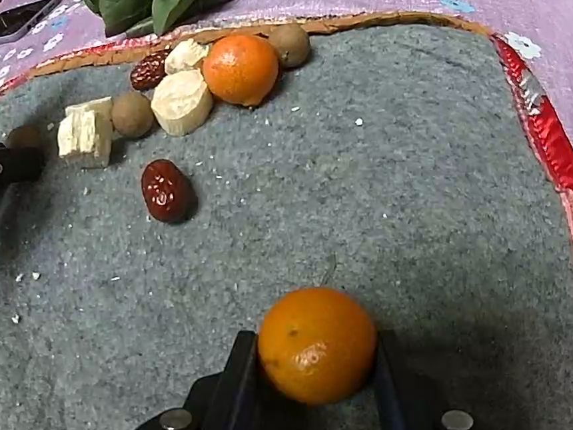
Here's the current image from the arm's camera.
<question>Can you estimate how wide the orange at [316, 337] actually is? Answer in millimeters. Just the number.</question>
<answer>31</answer>
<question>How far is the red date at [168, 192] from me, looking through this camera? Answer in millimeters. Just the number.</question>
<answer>150</answer>
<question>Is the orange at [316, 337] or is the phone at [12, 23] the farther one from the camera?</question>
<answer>phone</answer>
